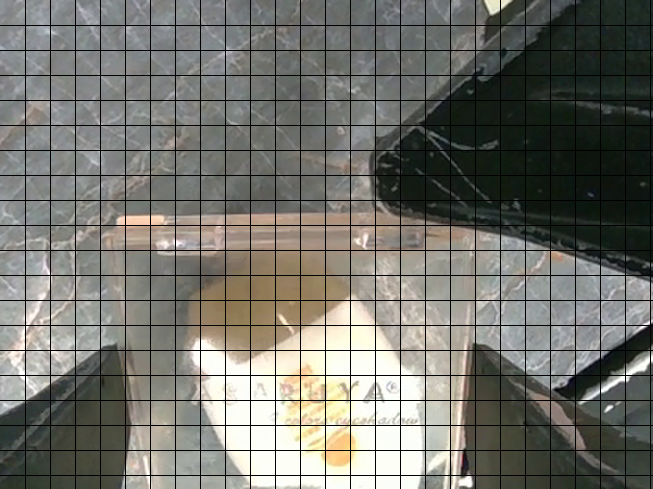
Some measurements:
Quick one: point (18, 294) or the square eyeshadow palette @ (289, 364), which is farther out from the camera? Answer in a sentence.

The farther one is point (18, 294).

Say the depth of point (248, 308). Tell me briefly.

5.2 inches from the camera.

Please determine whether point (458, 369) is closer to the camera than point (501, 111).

nope

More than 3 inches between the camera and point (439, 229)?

yep

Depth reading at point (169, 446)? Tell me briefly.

Somewhere near 5.5 inches.

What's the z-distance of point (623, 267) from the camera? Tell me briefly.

Depth: 4.2 inches.

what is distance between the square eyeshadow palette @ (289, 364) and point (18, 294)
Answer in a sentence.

I get 4.8 inches.

